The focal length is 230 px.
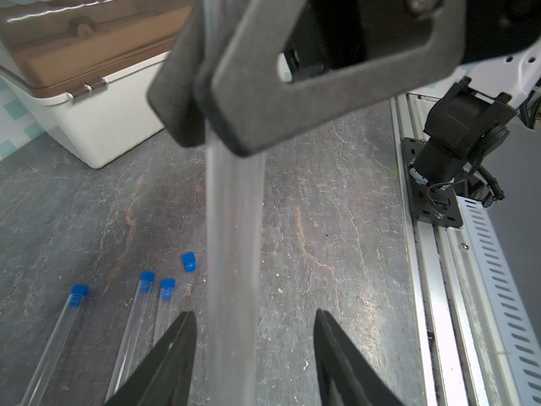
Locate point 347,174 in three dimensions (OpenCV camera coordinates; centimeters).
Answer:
(14.0, -5.0, 42.8)

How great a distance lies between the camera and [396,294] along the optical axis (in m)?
0.301

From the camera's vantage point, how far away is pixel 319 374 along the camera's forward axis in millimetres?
86

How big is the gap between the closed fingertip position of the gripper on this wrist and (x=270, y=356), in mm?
183

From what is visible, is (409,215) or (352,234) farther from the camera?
(409,215)

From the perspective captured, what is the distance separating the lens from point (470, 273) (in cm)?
33.0

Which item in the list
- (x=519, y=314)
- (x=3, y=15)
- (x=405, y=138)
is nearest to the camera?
(x=3, y=15)

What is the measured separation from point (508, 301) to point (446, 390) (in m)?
0.150

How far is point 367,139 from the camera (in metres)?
0.498

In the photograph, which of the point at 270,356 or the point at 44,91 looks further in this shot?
the point at 44,91

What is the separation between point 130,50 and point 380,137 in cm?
49.9

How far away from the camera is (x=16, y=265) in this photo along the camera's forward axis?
0.903 ft

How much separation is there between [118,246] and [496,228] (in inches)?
22.36

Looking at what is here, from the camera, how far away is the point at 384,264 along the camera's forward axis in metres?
0.325

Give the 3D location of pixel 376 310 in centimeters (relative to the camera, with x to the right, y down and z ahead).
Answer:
(12.6, 12.1, 28.7)

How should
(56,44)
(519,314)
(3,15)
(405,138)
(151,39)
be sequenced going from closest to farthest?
1. (3,15)
2. (56,44)
3. (519,314)
4. (151,39)
5. (405,138)

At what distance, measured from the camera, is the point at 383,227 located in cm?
36.3

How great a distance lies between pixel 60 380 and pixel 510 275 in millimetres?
550

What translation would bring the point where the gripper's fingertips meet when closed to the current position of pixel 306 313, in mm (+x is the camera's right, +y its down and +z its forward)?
(48, 74, 180)

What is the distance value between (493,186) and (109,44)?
2.120 feet

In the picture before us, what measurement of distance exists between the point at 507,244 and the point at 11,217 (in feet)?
2.446

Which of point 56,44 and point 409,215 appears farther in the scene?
point 409,215

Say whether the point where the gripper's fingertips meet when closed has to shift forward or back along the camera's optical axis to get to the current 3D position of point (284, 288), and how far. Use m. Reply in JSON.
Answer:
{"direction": "forward", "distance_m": 0.195}

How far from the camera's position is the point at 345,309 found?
28.3 centimetres

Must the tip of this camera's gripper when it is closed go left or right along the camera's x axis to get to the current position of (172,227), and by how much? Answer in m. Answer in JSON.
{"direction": "left", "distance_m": 0.140}

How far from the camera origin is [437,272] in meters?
0.327

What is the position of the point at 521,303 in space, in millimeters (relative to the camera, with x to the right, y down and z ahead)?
(312, 118, 312)
